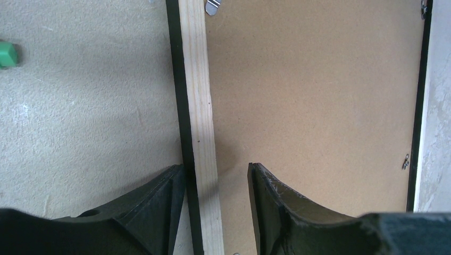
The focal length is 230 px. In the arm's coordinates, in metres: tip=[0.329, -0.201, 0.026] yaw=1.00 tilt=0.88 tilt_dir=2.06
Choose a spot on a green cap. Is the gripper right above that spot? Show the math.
Green cap: at (11, 63)
Where the gripper would land: (211, 165)
Offset right in the picture ≈ -0.098 m
Offset up in the picture ≈ 0.058 m
Picture right, in the arm's axes = (cos(yaw), sin(yaw)) = (cos(1.00), sin(1.00)) = (0.540, 0.841)
Picture up, in the arm's axes = (-sin(yaw), cos(yaw)) = (-0.841, 0.540)
Move = offset right × picture right + offset up × picture up = -0.098 × (0.540, 0.841) + 0.058 × (-0.841, 0.540) = (-0.102, -0.051) m
Target = tip + move = (0.329, -0.201) + (-0.102, -0.051) = (0.227, -0.252) m
Length of the move = √((-0.102)² + (-0.051)²) = 0.114 m
Lined up (within 0.02 m)? 0.114 ≥ 0.02, so no
